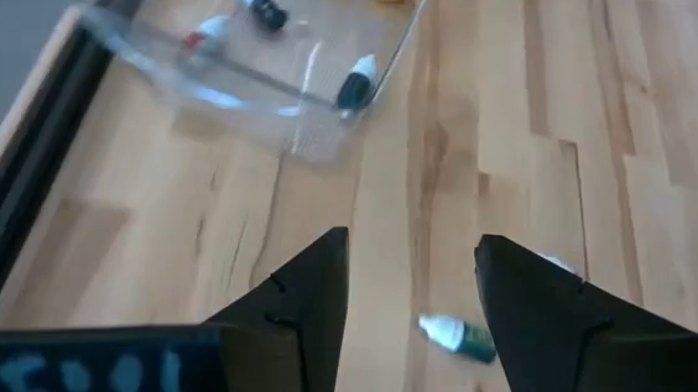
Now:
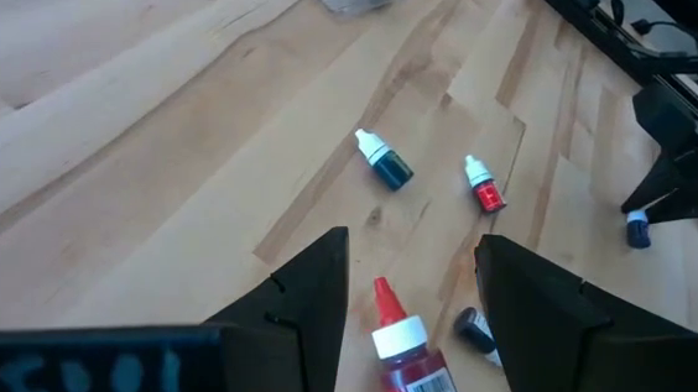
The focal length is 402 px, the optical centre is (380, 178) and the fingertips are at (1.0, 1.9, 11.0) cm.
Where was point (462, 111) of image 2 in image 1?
[504, 184]
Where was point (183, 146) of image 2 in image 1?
out of view
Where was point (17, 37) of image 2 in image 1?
out of view
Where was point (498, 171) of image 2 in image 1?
[569, 233]
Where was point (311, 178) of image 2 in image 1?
out of view
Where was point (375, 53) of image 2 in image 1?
[386, 178]
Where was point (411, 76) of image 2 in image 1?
[435, 182]
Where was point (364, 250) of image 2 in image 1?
out of view
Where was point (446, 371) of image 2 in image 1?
out of view
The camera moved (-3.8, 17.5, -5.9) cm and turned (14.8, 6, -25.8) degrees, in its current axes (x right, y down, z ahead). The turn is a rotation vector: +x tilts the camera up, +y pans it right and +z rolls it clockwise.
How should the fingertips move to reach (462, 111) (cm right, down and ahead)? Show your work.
Match in image 1: (504, 184)
Lens distortion: small
With the camera's turn undone = (504, 184) rotated by (-14.8, -6, 25.8) degrees = (427, 332)
Parallax in y = 332 - 111 = 221 px
Pixels from centre = 332 - 178 = 154 px
Depth = (focal length * move down - pixels from centre * move ahead) / parallax = (402 * 17.5 - 154 * (-5.9)) / 221 = (7035 - (-908.6)) / 221 = 7943.6 / 221 = 35.9 cm
Right of the camera = (x - centre x) * depth / focal length = (462 - 380) * 35.9 / 402 = 7.3 cm
Down from the camera = (y - centre y) * depth / focal length = (111 - 178) * 35.9 / 402 = -6.0 cm
From the fingertips = (right, down, depth) - fingertips = (7.3, -6.0, 35.9) - (1.0, 1.9, 11.0) = (6.3, -7.9, 24.9) cm
Between the fingers? no
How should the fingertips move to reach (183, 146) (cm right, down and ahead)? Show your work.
Match in image 1: out of view, so can't triangulate
Estimated depth ~ 21.7 cm
Right of the camera = (x - centre x) * depth / focal length = (183 - 380) * 21.7 / 402 = -10.6 cm
Down from the camera = (y - centre y) * depth / focal length = (146 - 178) * 21.7 / 402 = -1.7 cm
From the fingertips = (right, down, depth) - fingertips = (-10.6, -1.7, 21.7) - (1.0, 1.9, 11.0) = (-11.6, -3.6, 10.7) cm
Between the fingers? no
